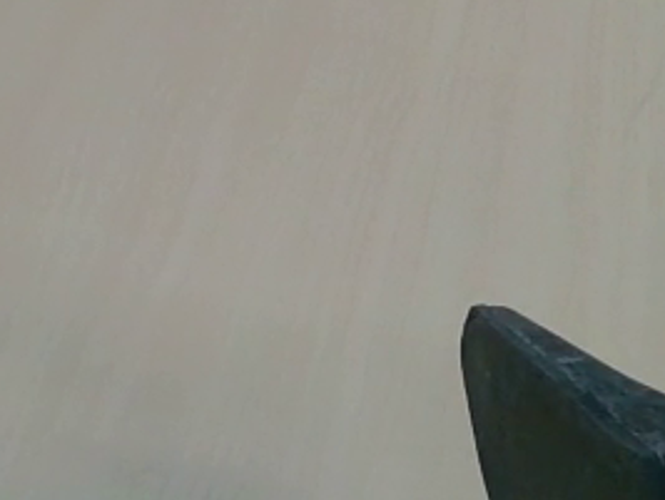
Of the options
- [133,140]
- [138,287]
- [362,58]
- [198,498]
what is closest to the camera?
[198,498]

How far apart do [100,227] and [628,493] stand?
18.9 cm

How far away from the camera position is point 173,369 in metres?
0.238

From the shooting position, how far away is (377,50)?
0.297 meters

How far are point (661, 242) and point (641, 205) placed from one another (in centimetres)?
1.2

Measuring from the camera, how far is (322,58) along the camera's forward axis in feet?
0.964

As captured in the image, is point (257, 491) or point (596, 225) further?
point (596, 225)

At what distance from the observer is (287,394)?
23.7cm

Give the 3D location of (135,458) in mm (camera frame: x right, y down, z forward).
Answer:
(-46, 49, 226)

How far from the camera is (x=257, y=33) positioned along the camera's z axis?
0.298 m

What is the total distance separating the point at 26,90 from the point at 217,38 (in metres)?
0.060

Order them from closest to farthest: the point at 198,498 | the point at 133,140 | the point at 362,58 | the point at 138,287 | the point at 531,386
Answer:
the point at 531,386 → the point at 198,498 → the point at 138,287 → the point at 133,140 → the point at 362,58

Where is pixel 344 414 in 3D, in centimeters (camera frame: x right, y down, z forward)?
(0.2, 3.9, 23.5)

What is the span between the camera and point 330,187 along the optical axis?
270mm

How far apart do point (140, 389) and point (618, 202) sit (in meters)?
0.138

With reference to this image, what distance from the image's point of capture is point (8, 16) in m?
0.296

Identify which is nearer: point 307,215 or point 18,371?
point 18,371

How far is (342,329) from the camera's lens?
24.7 cm

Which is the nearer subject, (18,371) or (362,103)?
(18,371)

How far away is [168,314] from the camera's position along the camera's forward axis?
0.807ft

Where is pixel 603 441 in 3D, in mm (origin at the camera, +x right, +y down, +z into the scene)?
(27, 19, 100)

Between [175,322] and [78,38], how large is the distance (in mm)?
103

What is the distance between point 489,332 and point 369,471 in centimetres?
9.4
